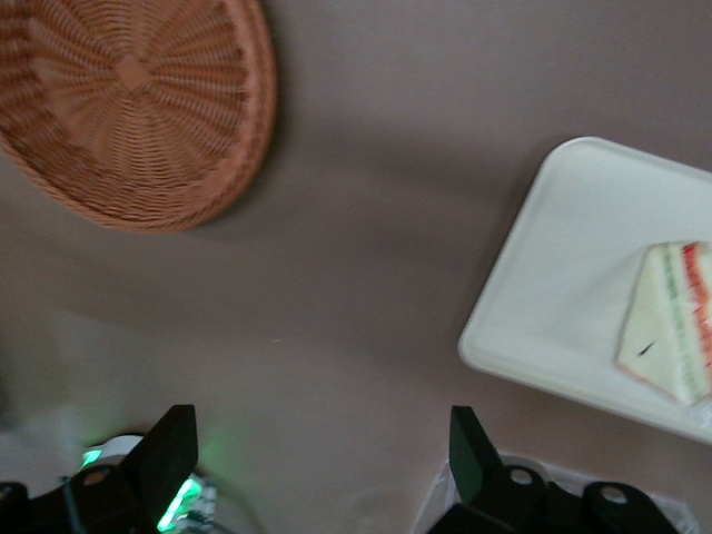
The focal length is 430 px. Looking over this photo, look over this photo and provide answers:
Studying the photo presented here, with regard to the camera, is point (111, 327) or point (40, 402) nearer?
point (111, 327)

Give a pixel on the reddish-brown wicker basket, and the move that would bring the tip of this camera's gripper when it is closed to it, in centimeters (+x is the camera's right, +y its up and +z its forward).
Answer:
(124, 100), offset (-21.7, 22.0, 25.4)

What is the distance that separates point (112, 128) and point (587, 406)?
0.603m

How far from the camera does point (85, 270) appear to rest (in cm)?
53.5

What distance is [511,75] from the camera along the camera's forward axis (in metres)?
0.367

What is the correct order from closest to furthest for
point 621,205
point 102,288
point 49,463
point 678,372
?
point 621,205 < point 678,372 < point 102,288 < point 49,463

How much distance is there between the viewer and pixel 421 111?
391 millimetres

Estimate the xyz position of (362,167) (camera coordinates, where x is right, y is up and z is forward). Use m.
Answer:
(0.003, 0.103, 0.422)

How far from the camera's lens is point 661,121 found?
36.4cm

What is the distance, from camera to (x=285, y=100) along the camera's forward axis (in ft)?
1.324

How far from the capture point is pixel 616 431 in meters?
0.512

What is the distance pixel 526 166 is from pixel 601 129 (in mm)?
67

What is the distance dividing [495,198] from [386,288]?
149mm

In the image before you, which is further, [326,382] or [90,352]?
[90,352]

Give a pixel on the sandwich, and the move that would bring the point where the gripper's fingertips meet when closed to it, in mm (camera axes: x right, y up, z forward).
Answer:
(673,334), offset (339, -11, 282)

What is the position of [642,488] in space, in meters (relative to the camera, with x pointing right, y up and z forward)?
(0.360, -0.275, 0.545)

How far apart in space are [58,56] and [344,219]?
0.313 metres

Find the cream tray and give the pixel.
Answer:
(555, 310)

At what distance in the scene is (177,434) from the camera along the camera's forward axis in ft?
0.436

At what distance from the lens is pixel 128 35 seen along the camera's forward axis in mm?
392
